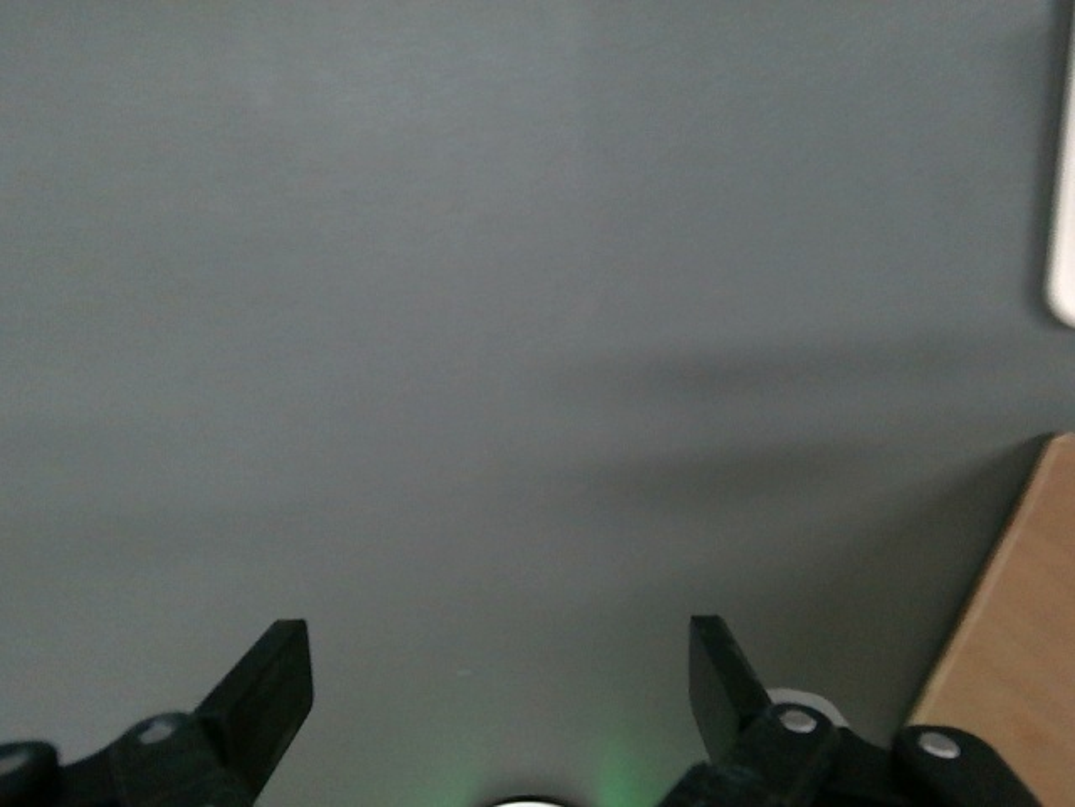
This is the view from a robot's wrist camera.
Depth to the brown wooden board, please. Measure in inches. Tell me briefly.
Roughly 18.1 inches.
